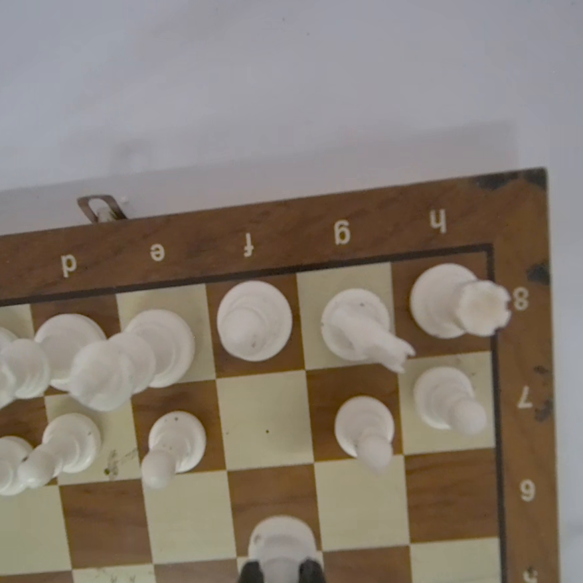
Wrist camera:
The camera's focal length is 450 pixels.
- How wide does the white pawn at x=176, y=438 measure? Answer in m.
- 0.015 m
